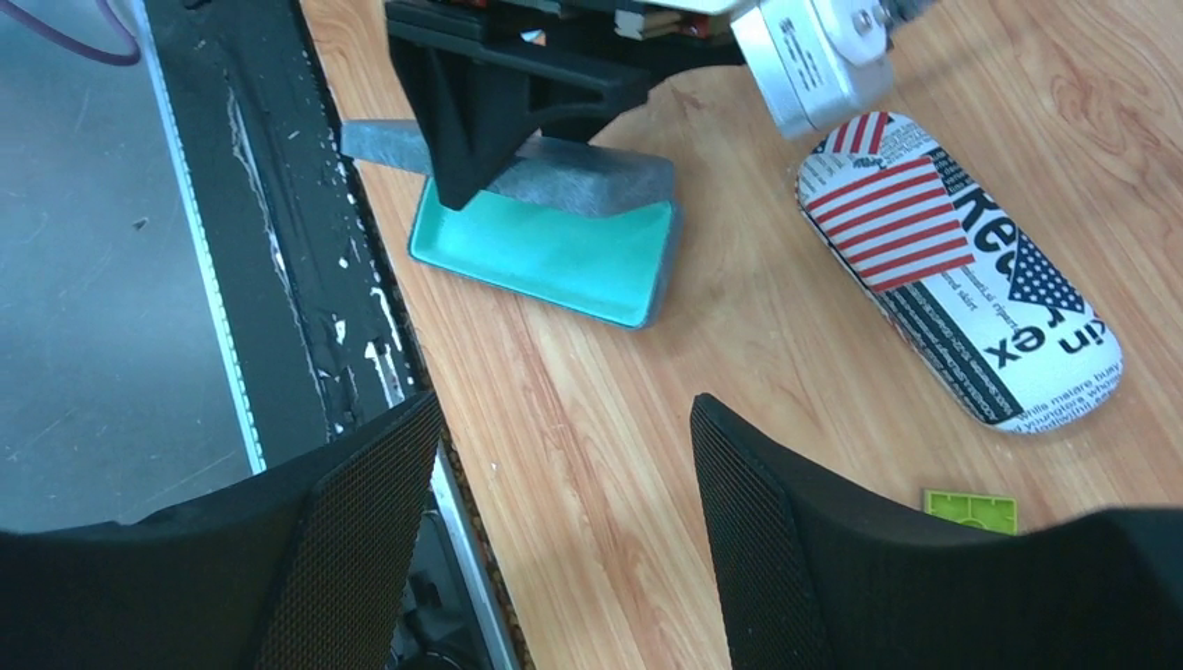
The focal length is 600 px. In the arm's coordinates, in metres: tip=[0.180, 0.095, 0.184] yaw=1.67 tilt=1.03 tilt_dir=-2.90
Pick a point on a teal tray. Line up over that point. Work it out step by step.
Teal tray: pixel (589, 265)
Where the gripper would land: (657, 416)
Offset right in the picture ≈ -0.031 m
Offset up in the picture ≈ 0.077 m
Picture right, in the arm's axes = (cos(yaw), sin(yaw)) = (cos(1.67), sin(1.67)) = (-0.099, 0.995)
Picture up, in the arm's axes = (-sin(yaw), cos(yaw)) = (-0.995, -0.099)
Move = offset right · picture right + offset up · picture up = -0.031 · (-0.099, 0.995) + 0.077 · (-0.995, -0.099) = (-0.074, -0.038) m
New position = tip + move = (0.180, 0.095) + (-0.074, -0.038) = (0.106, 0.057) m
Length of the move = √((-0.074)² + (-0.038)²) = 0.083 m
Lined up before moving (within 0.02 m)? 0.083 ≥ 0.02, so no
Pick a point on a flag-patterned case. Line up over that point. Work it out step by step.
Flag-patterned case: pixel (1007, 334)
Where the gripper would land: (657, 416)
Offset right in the picture ≈ 0.151 m
Offset up in the picture ≈ 0.031 m
Picture right, in the arm's axes = (cos(yaw), sin(yaw)) = (cos(1.67), sin(1.67)) = (-0.099, 0.995)
Picture up, in the arm's axes = (-sin(yaw), cos(yaw)) = (-0.995, -0.099)
Move = offset right · picture right + offset up · picture up = 0.151 · (-0.099, 0.995) + 0.031 · (-0.995, -0.099) = (-0.046, 0.147) m
New position = tip + move = (0.180, 0.095) + (-0.046, 0.147) = (0.134, 0.242) m
Length of the move = √((-0.046)² + 0.147²) = 0.154 m
Lined up before moving (within 0.02 m)? 0.154 ≥ 0.02, so no
